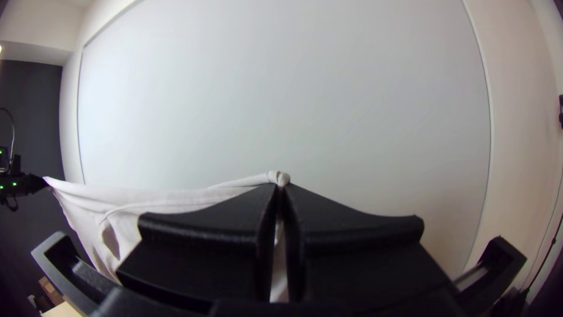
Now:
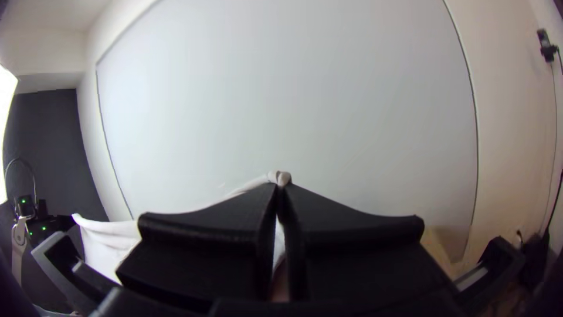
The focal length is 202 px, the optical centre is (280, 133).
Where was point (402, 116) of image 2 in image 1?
[411, 183]
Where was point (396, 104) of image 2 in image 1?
[407, 169]
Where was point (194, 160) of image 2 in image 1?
[156, 185]
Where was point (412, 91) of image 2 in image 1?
[429, 156]
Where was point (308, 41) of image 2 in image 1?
[316, 71]
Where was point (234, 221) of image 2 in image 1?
on the gripper
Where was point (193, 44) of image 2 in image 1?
[176, 46]
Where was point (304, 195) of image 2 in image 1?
on the gripper
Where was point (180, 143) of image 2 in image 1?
[143, 162]
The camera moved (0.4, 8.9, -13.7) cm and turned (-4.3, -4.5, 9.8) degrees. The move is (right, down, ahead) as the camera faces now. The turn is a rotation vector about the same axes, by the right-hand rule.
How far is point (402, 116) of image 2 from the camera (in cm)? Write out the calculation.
Same point in image 1: (411, 183)
Lens distortion: too large to triangulate
Depth by eye ~ 53.8 cm
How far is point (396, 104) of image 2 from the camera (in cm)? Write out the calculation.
Same point in image 1: (407, 169)
Lens distortion: too large to triangulate
Depth by eye ~ 53.8 cm
